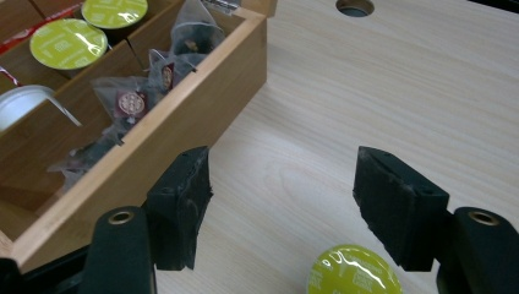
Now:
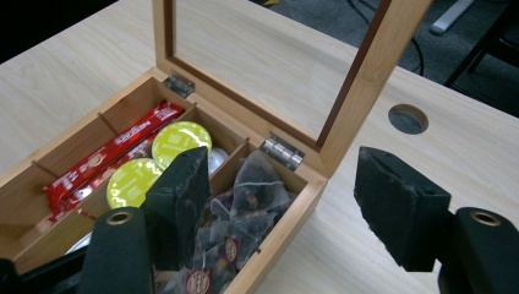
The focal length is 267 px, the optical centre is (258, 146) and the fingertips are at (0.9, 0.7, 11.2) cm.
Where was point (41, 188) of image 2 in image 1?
out of view
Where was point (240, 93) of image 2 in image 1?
out of view
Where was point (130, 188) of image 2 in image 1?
[57, 41]
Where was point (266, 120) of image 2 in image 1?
out of view
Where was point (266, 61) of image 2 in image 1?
out of view
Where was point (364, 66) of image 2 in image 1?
out of view
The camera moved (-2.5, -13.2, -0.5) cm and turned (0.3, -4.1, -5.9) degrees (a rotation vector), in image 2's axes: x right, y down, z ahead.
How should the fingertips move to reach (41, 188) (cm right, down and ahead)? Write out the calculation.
Match in image 1: out of view, so can't triangulate
Estimated depth: about 25.6 cm
Right of the camera: about -21.1 cm
Down from the camera: about 4.0 cm
Offset = (right, down, depth) - fingertips = (-21.1, 4.0, 25.6) - (0.9, 0.7, 11.2) = (-22.0, 3.3, 14.4) cm
If I closed now, would that point be between the fingertips? no
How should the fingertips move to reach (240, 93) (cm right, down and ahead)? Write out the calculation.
Match in image 1: out of view, so can't triangulate
Estimated depth: about 25.2 cm
Right of the camera = (x - centre x) * depth / focal length = (240 - 258) * 25.2 / 267 = -1.7 cm
Down from the camera = (y - centre y) * depth / focal length = (93 - 146) * 25.2 / 267 = -5.0 cm
Offset = (right, down, depth) - fingertips = (-1.7, -5.0, 25.2) - (0.9, 0.7, 11.2) = (-2.6, -5.7, 14.0) cm
If I closed now, would that point be between the fingertips? no
